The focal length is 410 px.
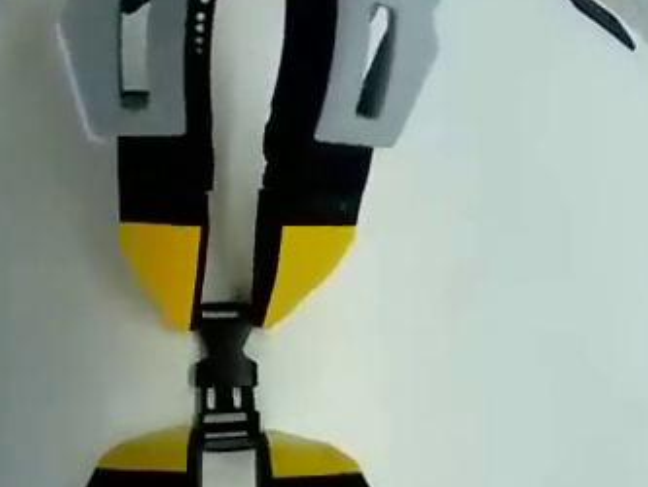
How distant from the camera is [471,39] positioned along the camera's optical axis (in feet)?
0.820

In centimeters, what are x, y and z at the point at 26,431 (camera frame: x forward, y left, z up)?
(9.7, 9.4, -6.3)

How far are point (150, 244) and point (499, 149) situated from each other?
0.619ft

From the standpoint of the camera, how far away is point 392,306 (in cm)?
15.4

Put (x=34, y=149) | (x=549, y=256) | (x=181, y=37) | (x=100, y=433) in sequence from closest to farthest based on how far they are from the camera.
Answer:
(x=181, y=37) → (x=100, y=433) → (x=34, y=149) → (x=549, y=256)

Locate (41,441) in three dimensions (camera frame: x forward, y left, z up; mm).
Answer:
(98, 88, -66)

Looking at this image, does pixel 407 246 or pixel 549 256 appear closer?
pixel 407 246

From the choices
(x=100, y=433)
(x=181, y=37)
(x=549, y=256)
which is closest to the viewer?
(x=181, y=37)

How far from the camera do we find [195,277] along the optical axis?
0.106 meters

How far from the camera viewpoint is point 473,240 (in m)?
0.178

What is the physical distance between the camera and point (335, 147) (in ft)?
0.301

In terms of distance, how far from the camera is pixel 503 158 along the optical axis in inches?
8.14

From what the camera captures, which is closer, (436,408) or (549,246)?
(436,408)

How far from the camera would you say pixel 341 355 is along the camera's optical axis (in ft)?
0.462

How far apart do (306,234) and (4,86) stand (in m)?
0.162

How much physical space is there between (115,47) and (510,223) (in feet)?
0.606

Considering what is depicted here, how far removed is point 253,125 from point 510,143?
0.147 metres

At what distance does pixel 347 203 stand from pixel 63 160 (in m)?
0.114

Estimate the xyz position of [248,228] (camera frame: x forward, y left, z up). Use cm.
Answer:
(14.7, 2.8, 0.5)

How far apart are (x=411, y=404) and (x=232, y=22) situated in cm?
19.7

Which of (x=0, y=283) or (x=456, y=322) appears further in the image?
(x=456, y=322)

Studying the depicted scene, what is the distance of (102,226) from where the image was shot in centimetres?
13.1

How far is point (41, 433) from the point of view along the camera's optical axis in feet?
0.325
